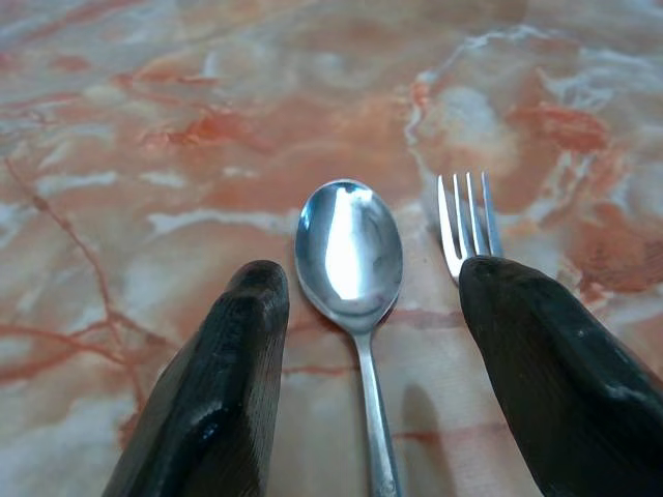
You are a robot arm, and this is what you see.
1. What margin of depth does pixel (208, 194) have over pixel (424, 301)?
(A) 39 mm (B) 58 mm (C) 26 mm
A
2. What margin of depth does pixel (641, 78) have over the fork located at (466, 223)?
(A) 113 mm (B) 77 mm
B
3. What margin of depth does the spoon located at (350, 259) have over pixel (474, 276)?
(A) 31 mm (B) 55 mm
B
